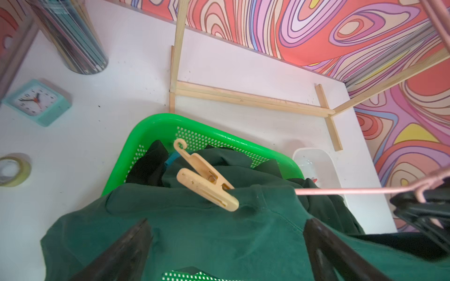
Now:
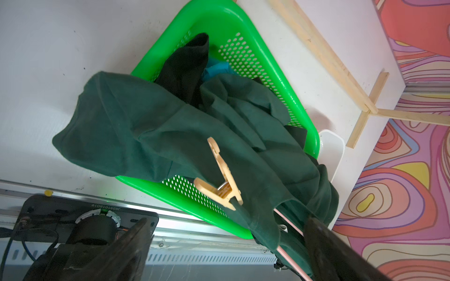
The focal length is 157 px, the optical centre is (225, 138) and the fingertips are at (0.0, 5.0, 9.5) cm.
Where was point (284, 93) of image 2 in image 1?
[236, 143]
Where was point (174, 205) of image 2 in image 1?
out of view
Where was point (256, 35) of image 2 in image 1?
[190, 121]
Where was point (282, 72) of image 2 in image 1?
[226, 132]
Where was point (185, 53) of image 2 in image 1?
[144, 160]
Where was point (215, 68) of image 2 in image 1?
[171, 157]
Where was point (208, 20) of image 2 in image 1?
[153, 131]
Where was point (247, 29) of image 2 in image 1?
[181, 121]
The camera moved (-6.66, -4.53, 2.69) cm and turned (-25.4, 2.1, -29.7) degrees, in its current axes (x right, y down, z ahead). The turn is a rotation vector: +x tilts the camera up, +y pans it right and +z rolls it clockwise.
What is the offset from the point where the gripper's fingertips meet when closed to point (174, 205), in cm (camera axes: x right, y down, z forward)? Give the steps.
Match in image 1: out of view, so can't triangulate
Depth by eye ≈ 23.5 cm
Right of the camera ≈ -7.8 cm
Down from the camera ≈ 9.4 cm
From the fingertips = (right, down, depth) − fingertips = (-7.8, 9.4, 23.5) − (0.0, 5.0, 9.5) = (-7.8, 4.4, 14.0) cm
Between the fingers? no
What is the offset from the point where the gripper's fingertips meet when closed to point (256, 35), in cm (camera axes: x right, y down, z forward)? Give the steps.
Match in image 1: (190, 121)
Lens distortion: small
With the camera's turn undone = (190, 121) rotated by (25.4, -2.1, 29.7) degrees = (213, 23)
Disparity in x = 213 − 256 = -43 px
Pixels from centre = 213 − 225 = -12 px
Depth = (focal length × move right − pixels from centre × move ahead) / disparity = (157 × (-6.66) − (-12) × 2.69) / (-43) = (-1045.62 − (-32.28)) / (-43) = -1013.34 / (-43) = 23.6 cm
Right of the camera ≈ 4.6 cm
Down from the camera ≈ -14.4 cm
From the fingertips = (right, down, depth) − fingertips = (4.6, -14.4, 23.6) − (0.0, 5.0, 9.5) = (4.6, -19.4, 14.1) cm
Between the fingers? no
